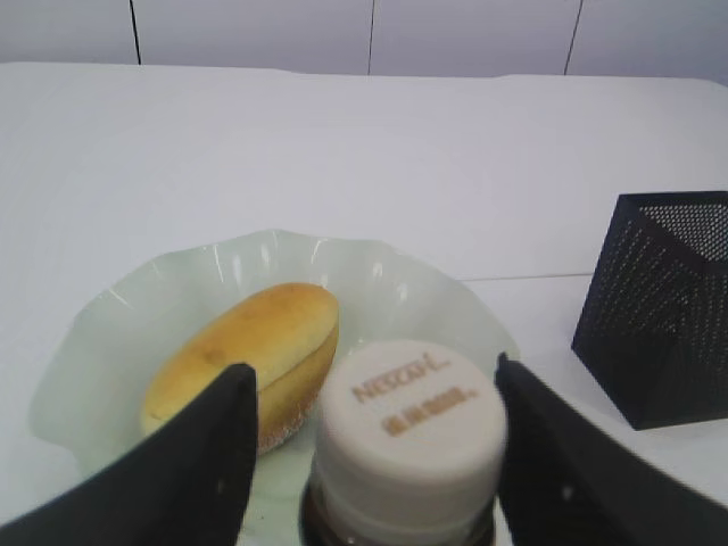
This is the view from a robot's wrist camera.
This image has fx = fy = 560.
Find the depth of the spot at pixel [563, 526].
8.2 cm
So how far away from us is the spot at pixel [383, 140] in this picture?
66.8 cm
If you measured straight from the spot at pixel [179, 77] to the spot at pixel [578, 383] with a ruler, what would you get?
72.9 cm
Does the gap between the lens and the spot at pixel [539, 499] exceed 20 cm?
no
